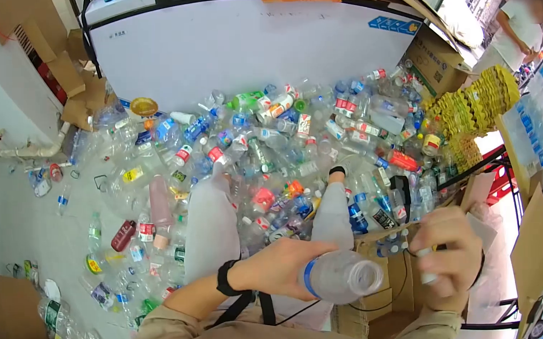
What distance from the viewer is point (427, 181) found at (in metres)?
1.16

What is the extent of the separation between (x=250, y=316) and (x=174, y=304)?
235 mm

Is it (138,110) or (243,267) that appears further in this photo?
(138,110)

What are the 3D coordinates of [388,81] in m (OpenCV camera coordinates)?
(0.810, -0.580, 1.273)

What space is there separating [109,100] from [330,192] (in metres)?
1.56

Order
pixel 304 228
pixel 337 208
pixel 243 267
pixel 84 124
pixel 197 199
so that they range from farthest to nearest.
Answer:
1. pixel 84 124
2. pixel 304 228
3. pixel 337 208
4. pixel 197 199
5. pixel 243 267

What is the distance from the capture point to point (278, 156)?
3.334 ft

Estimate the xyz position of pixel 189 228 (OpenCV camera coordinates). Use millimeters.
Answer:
(-217, 161, 546)

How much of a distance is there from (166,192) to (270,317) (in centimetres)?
75.9

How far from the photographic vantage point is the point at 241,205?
938mm

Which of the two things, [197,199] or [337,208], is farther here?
[337,208]

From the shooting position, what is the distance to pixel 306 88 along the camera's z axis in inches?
48.22

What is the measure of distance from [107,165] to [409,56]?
2.19 m

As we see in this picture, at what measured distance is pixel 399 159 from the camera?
1158mm

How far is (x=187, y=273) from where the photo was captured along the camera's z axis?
20.74 inches

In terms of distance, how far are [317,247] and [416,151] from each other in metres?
1.16

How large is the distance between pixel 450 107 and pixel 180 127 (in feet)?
5.56

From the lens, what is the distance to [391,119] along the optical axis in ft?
3.94

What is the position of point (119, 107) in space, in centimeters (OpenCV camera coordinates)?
(-94.7, -36.0, 109.3)

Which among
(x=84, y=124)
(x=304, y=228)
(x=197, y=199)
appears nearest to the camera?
(x=197, y=199)

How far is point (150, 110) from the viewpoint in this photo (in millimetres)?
1066

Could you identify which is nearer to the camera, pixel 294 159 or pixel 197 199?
pixel 197 199

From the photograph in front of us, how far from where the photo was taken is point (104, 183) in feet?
3.12
